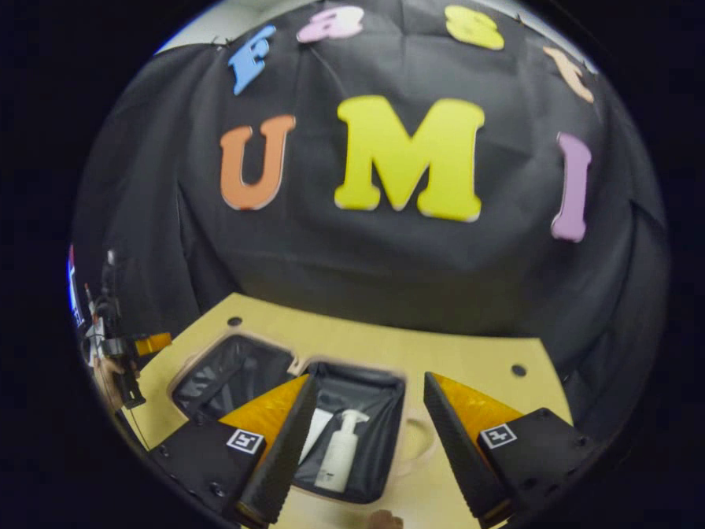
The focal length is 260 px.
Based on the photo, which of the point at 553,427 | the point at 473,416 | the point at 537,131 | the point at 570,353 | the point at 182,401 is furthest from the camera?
the point at 570,353

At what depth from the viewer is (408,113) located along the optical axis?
521mm

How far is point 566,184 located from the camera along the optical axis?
488 mm

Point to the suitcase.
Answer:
(221,378)

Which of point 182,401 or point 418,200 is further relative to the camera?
point 418,200

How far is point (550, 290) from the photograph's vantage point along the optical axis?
1.988 ft

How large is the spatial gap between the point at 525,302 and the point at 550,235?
0.237 metres

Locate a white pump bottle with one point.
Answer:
[341, 453]

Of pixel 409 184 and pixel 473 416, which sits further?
pixel 409 184

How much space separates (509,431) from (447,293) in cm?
64.0

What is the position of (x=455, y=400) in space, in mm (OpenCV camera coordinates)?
(49, 72, 100)

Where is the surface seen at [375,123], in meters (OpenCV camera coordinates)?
(0.052, -0.389, 0.543)

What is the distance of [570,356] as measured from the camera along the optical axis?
66.0 centimetres

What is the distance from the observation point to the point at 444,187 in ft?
1.890

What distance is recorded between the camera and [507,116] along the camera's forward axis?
47.8 cm

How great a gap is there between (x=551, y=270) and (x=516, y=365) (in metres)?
0.325

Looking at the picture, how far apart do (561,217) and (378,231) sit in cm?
50.9

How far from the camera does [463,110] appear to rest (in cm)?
49.6

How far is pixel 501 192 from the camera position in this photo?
1.813 feet
